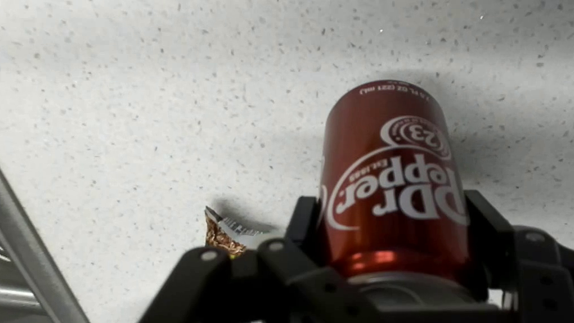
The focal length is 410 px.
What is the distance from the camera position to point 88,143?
286mm

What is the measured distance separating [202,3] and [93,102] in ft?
0.335

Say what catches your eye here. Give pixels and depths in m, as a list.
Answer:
- can (391, 141): 0.152 m

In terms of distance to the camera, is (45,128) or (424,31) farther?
(45,128)

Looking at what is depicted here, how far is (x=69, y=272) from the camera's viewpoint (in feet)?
1.233

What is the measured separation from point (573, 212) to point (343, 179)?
17.9 cm

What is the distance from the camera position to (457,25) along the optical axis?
19.6 cm

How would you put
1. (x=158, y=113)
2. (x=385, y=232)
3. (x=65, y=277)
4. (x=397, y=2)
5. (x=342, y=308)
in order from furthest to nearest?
(x=65, y=277), (x=158, y=113), (x=397, y=2), (x=385, y=232), (x=342, y=308)

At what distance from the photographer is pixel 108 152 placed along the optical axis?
287 mm

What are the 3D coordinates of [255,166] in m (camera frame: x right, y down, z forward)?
(-0.020, 0.003, 0.268)

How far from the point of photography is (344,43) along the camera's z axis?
0.213 metres

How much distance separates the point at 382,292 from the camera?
0.117m

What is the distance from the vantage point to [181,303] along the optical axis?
0.099 metres

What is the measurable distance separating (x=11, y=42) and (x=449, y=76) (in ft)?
0.826

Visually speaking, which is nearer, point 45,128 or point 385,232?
point 385,232

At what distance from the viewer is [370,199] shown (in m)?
0.136

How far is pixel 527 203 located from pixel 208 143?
0.660ft

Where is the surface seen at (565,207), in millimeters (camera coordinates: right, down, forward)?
(168, 28, 238)
